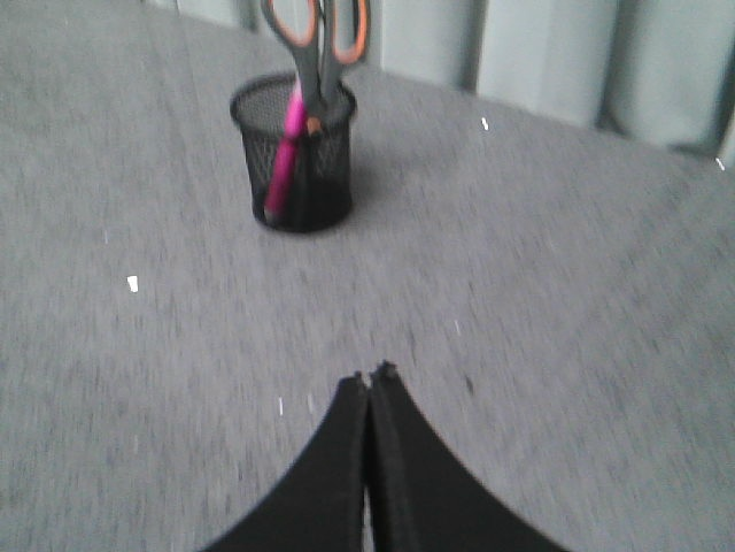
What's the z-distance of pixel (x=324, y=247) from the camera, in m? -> 0.431
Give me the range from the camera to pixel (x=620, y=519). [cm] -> 28.9
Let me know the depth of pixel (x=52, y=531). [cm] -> 27.8
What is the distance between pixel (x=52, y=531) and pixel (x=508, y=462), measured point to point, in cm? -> 23.5
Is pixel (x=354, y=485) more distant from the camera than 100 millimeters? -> No.
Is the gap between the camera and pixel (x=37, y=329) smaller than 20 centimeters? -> No.
